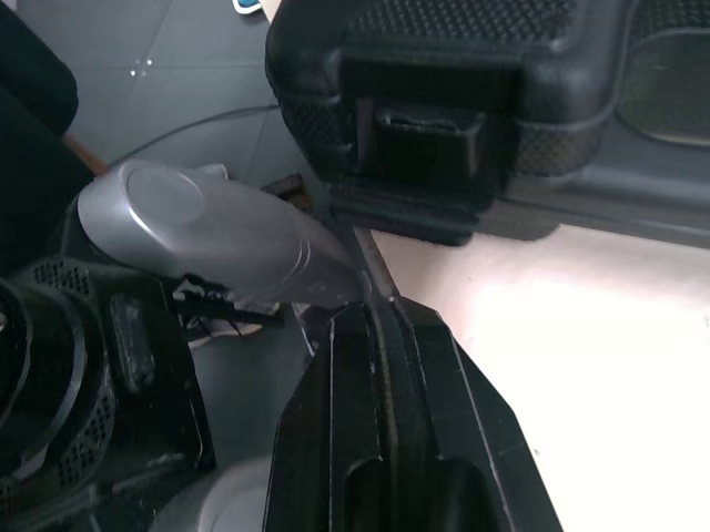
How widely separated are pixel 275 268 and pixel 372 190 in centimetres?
28.6

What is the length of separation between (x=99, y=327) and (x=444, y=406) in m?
0.22

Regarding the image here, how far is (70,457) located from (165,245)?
0.14m

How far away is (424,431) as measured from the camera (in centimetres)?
6.1

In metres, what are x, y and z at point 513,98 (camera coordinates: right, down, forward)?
(0.026, -0.028, 0.072)

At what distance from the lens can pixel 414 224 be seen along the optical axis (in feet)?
0.34

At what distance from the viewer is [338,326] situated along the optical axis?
77 millimetres

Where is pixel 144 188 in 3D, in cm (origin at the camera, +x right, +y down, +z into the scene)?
(-14.5, -5.4, 30.1)

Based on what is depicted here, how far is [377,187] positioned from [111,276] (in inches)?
8.23

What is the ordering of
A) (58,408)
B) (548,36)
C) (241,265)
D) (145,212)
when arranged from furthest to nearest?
(241,265) → (145,212) → (58,408) → (548,36)

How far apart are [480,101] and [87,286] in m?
0.23

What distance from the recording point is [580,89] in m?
0.07

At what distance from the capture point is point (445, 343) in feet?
0.24

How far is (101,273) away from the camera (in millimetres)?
247

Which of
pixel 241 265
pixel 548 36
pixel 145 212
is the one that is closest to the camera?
pixel 548 36

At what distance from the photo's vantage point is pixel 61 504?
202 millimetres

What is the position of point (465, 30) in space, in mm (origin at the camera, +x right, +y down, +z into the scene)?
(19, -40, 73)

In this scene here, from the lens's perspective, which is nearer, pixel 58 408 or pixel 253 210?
pixel 58 408

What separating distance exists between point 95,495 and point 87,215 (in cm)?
17.5

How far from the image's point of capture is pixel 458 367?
69 millimetres

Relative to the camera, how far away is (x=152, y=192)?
0.30 metres

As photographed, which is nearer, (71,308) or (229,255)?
(71,308)

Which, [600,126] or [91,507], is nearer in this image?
[600,126]
